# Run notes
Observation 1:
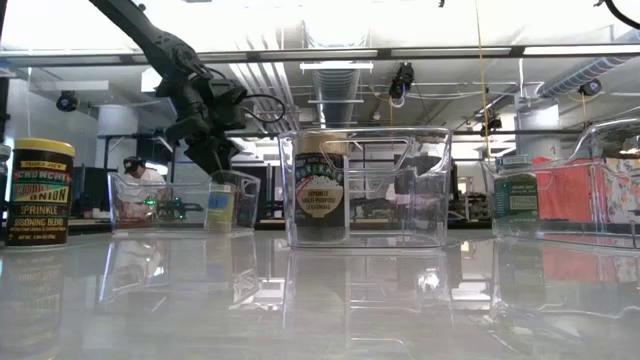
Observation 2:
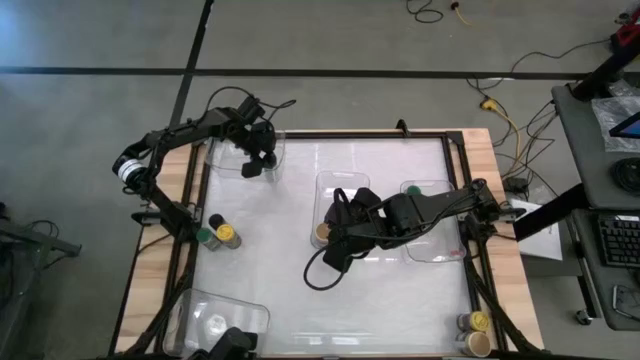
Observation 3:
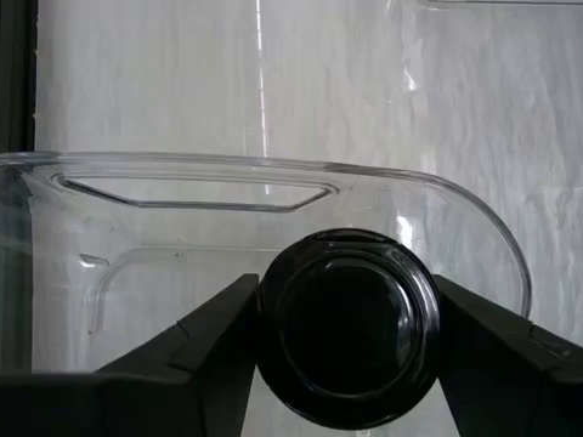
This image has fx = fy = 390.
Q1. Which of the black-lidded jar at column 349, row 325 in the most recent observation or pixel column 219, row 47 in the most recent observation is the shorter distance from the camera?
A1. black-lidded jar at column 349, row 325 in the most recent observation

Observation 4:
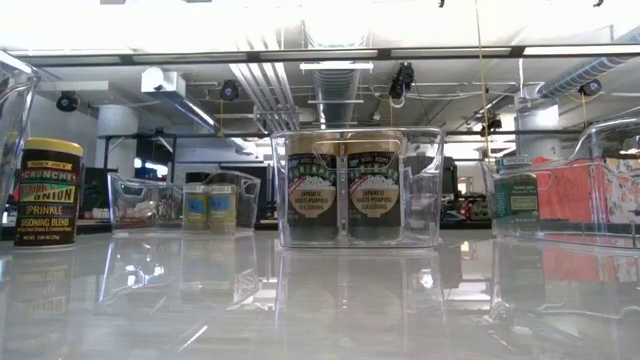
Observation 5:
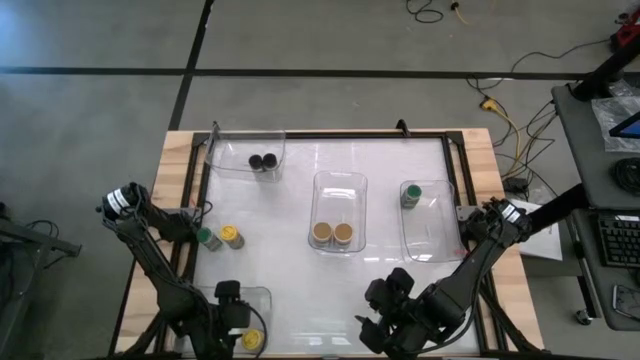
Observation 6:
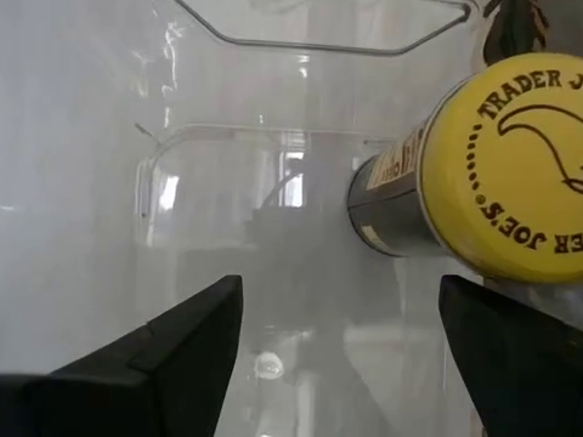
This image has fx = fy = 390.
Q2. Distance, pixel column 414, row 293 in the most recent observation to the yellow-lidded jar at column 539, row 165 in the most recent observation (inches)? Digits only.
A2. 5.0

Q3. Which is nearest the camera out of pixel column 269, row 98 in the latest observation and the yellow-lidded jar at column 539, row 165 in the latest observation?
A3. yellow-lidded jar at column 539, row 165 in the latest observation

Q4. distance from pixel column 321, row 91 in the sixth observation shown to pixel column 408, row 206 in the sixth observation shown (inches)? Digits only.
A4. 4.1

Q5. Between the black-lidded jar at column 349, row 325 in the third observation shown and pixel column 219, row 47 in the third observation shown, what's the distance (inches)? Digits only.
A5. 7.5

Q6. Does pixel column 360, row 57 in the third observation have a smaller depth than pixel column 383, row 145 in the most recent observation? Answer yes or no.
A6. no

